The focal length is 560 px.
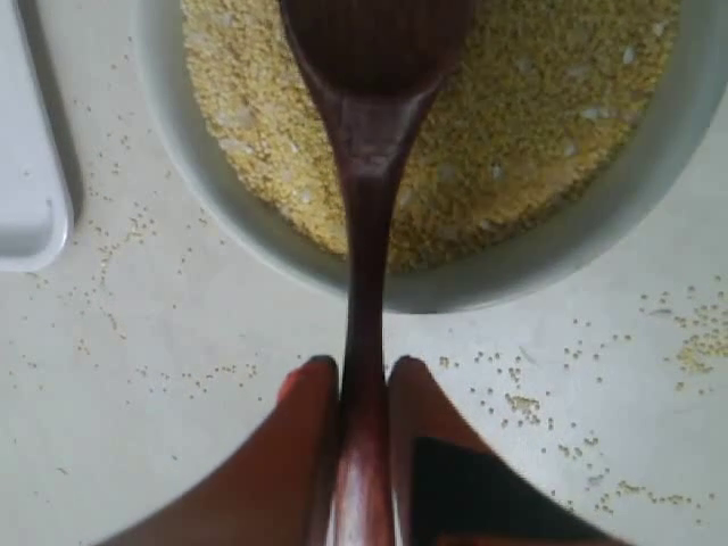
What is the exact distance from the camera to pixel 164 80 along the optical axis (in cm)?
13.9

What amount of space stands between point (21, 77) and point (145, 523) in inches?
7.96

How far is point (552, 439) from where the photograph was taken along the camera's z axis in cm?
19.7

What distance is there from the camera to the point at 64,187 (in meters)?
0.22

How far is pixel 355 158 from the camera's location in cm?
11.1

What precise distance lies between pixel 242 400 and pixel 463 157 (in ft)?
0.51

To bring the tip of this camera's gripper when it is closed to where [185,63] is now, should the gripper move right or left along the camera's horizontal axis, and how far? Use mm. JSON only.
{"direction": "left", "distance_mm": 46}

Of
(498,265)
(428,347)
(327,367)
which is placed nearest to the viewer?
(327,367)

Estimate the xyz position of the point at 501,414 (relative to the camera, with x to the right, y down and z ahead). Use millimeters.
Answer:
(49, 59, 200)

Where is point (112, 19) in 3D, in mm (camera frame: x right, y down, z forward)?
(-87, -79, 196)

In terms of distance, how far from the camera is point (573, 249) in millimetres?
127

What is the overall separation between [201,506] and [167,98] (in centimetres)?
10.5

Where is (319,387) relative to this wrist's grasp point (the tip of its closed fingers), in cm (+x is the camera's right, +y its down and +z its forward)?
(-0.9, -0.7, -2.0)

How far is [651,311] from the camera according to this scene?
17.2 centimetres

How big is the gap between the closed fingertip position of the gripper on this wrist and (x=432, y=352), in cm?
8.4

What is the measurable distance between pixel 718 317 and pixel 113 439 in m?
0.26

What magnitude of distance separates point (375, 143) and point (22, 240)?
195 millimetres

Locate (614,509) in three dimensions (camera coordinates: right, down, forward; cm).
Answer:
(8.9, 9.2, 19.8)

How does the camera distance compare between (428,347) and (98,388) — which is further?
(98,388)

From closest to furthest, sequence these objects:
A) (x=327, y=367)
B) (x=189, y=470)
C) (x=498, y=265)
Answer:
(x=327, y=367) → (x=498, y=265) → (x=189, y=470)

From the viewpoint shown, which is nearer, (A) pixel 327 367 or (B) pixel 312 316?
(A) pixel 327 367

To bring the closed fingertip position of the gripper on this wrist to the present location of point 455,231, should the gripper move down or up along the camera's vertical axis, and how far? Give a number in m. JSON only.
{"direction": "up", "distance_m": 0.036}

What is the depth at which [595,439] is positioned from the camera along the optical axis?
0.629ft

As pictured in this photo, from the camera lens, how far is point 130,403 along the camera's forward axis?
0.26 metres

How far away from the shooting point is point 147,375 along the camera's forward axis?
250 mm

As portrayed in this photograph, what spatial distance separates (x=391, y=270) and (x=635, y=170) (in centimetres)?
6.0

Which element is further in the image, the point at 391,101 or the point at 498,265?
the point at 498,265
